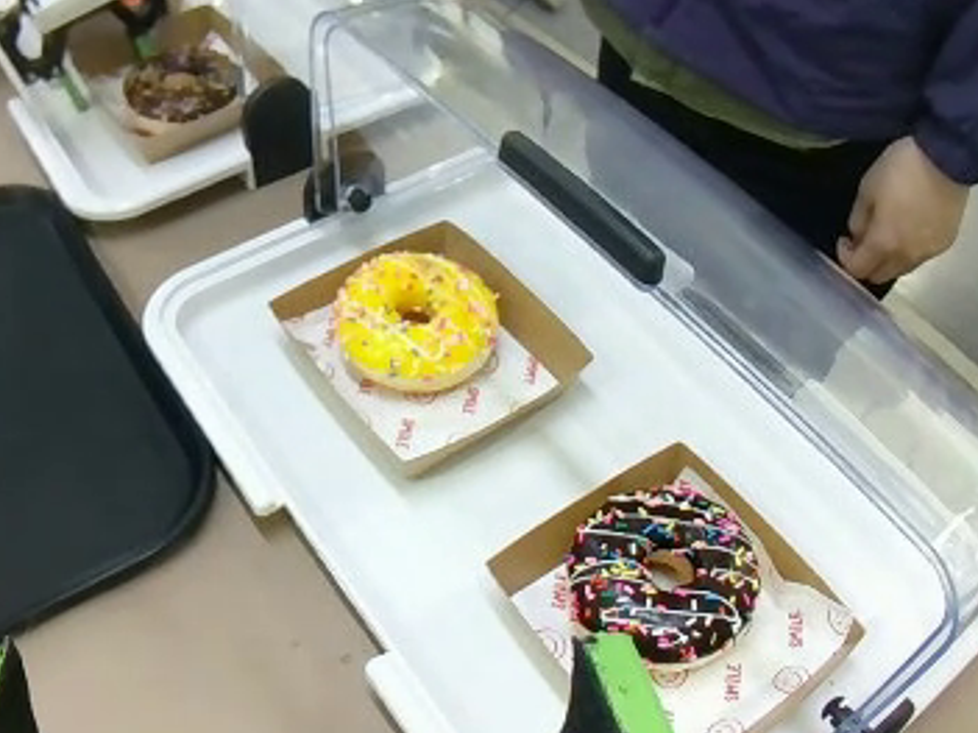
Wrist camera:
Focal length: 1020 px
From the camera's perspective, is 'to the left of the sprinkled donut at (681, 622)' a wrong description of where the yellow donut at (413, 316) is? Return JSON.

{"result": "no"}

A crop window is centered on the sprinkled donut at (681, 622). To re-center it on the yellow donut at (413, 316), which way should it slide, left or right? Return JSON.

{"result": "left"}

